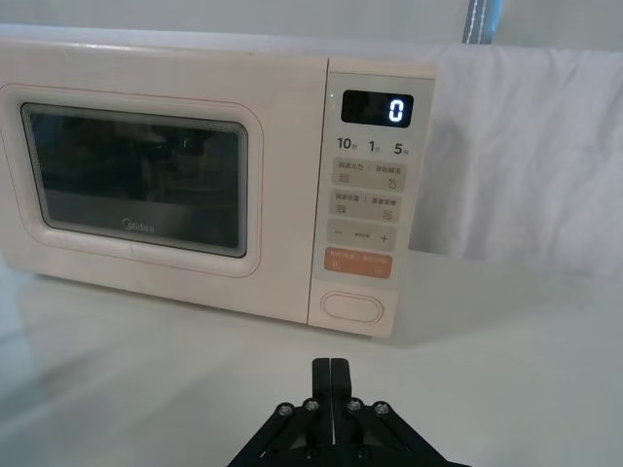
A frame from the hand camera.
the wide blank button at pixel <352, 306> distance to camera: 357mm
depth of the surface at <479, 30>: 611mm
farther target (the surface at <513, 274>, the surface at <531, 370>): the surface at <513, 274>
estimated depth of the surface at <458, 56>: 560mm
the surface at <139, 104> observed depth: 325mm
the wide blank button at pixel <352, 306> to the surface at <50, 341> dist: 277mm
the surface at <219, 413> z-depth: 289mm
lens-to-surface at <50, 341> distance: 343mm
